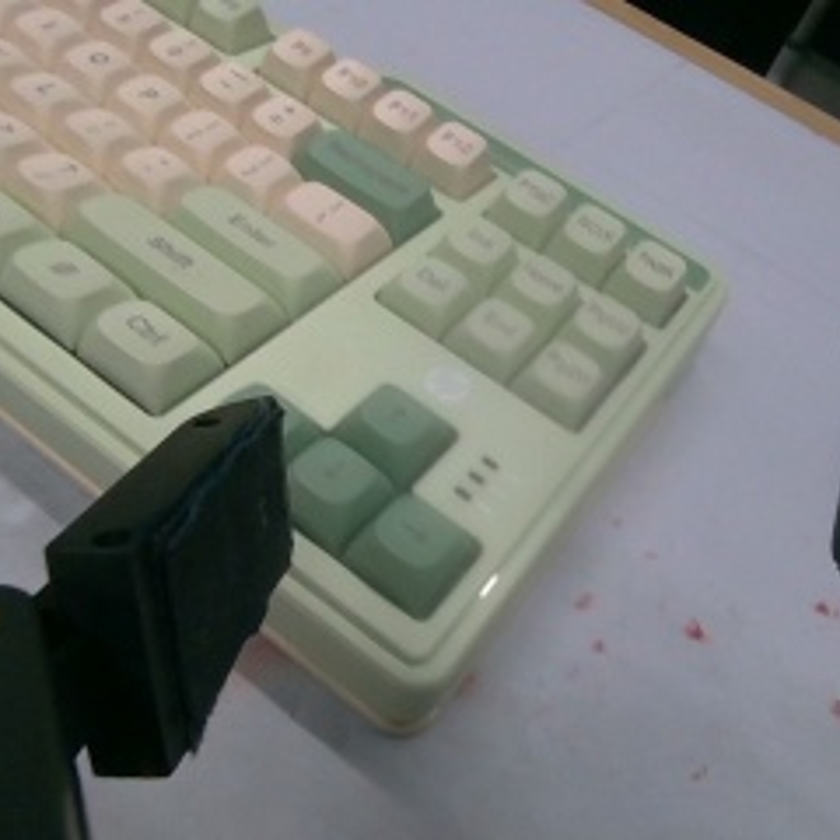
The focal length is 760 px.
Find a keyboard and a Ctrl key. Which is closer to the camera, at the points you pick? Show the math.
Keyboard: at (162, 215), depth: about 17.7 cm
Ctrl key: at (141, 348), depth: about 14.7 cm
Compare the depths: 14.7 < 17.7
Closer: Ctrl key
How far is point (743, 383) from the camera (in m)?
0.246
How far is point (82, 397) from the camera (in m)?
0.145
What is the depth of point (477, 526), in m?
0.150
